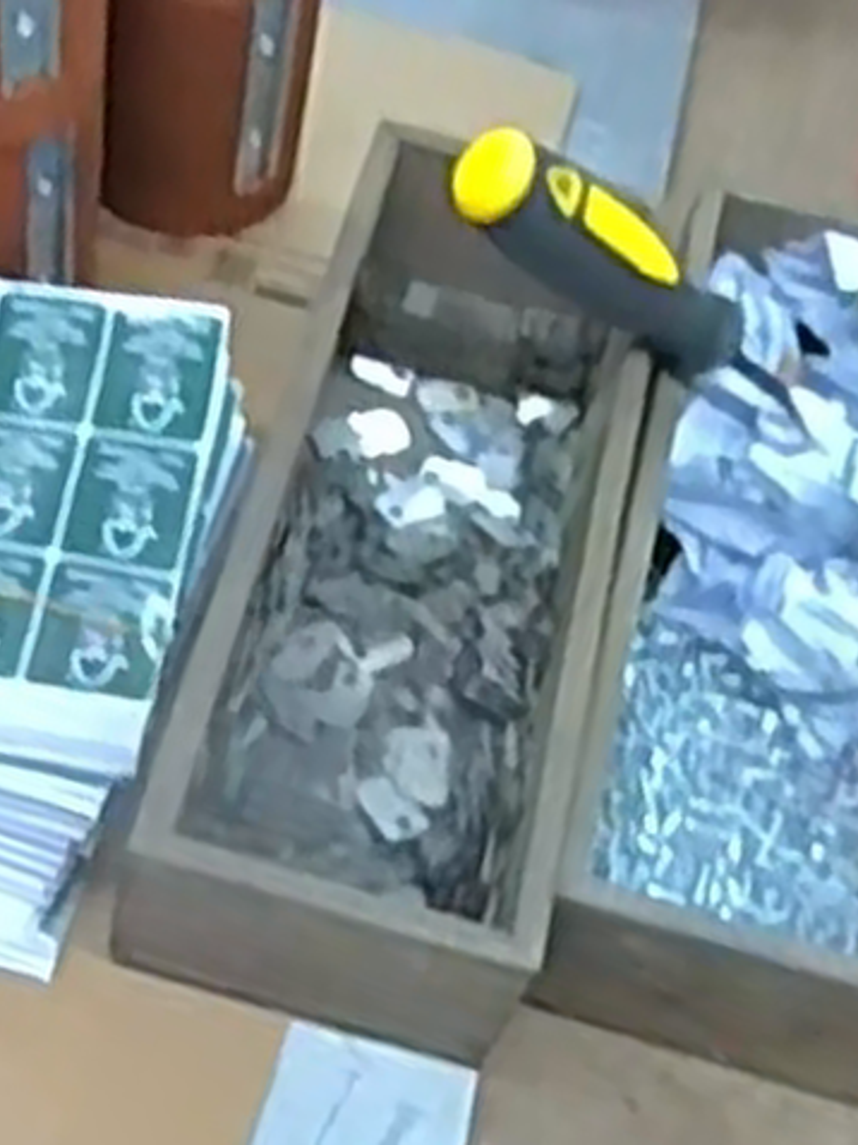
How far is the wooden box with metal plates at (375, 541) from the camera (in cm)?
54.5
